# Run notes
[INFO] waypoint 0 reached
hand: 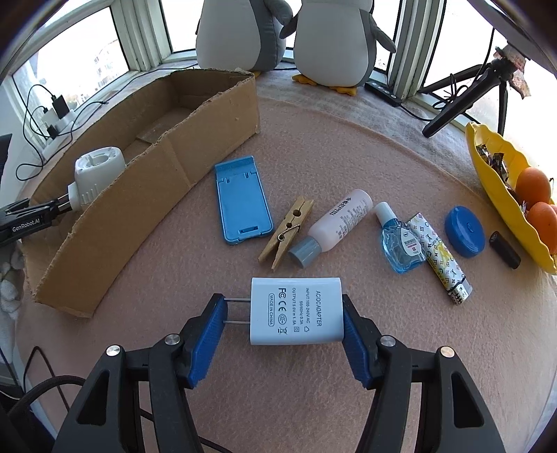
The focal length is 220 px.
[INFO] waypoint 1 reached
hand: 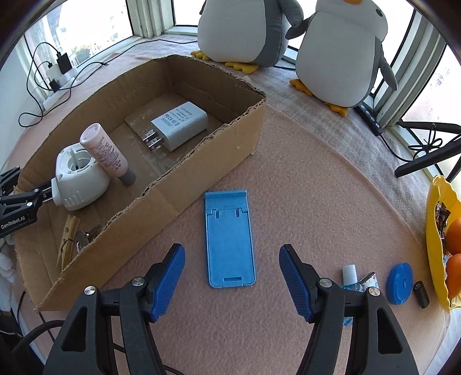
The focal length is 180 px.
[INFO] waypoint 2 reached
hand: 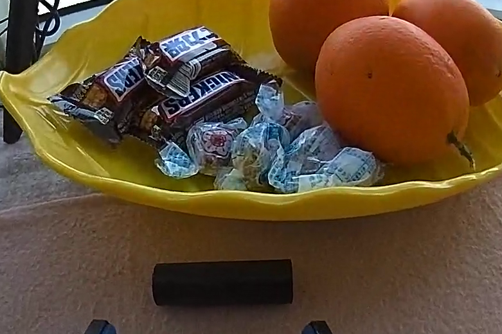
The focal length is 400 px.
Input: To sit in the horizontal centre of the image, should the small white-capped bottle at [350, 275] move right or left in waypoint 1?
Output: Left
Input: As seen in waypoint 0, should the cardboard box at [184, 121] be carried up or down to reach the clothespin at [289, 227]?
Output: Down
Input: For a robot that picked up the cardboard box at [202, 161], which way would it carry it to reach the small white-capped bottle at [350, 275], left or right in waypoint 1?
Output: Right
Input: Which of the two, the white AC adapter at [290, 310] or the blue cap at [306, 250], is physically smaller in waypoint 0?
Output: The blue cap
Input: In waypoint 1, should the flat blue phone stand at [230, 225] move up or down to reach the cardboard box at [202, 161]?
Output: Up
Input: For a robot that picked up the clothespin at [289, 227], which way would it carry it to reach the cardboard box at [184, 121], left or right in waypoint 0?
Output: Left
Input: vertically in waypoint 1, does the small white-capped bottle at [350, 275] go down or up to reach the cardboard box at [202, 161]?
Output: Up
